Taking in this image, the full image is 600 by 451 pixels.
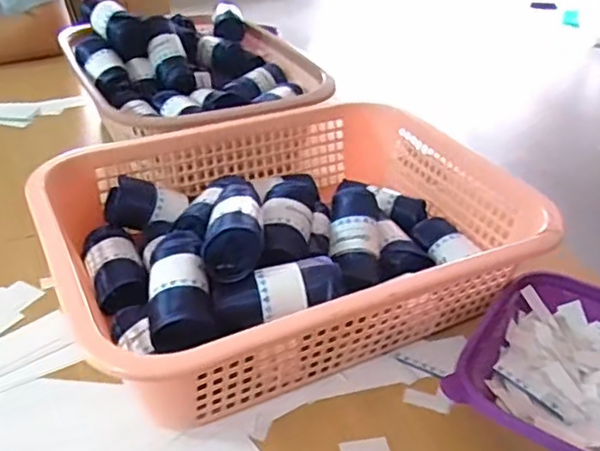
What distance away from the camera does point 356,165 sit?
2.237ft

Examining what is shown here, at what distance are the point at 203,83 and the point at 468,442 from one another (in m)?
0.517

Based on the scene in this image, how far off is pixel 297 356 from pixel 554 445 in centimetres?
17.8

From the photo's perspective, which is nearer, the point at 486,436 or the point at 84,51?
the point at 486,436

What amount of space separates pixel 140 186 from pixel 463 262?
11.55 inches

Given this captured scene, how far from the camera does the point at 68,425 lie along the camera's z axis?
432 mm

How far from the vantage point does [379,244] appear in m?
0.539

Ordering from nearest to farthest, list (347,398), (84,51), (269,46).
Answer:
1. (347,398)
2. (84,51)
3. (269,46)

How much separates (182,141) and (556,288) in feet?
1.201

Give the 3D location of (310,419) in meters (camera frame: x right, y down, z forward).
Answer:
(0.008, 0.143, 0.449)

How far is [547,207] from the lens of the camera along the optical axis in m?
0.497

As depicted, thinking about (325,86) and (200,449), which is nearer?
(200,449)

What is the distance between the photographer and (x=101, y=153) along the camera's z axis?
55.7cm

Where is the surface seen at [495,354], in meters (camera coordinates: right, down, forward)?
(0.151, 0.099, 0.473)

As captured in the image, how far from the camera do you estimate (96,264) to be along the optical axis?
1.712 feet

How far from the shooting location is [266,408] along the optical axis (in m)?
0.451

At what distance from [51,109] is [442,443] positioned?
696mm

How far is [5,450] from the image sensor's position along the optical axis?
0.414 meters

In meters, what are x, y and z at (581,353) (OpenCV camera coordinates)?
(0.223, 0.101, 0.483)

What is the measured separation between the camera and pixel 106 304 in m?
0.501

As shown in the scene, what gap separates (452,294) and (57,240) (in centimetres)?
30.3

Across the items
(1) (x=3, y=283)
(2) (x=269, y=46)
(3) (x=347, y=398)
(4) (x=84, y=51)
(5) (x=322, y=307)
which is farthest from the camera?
(2) (x=269, y=46)

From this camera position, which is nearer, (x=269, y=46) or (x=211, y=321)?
(x=211, y=321)
